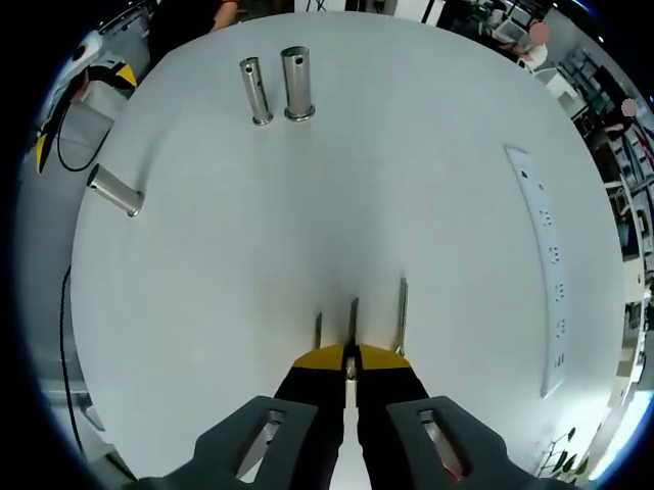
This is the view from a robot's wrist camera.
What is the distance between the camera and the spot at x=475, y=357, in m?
about 0.129 m
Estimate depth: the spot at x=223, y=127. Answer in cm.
about 15.9 cm
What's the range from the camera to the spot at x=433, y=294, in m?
about 0.138 m
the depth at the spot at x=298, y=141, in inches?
about 6.2 in
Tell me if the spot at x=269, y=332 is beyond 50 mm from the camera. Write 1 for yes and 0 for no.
1
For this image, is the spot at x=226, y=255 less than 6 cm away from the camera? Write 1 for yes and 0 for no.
0
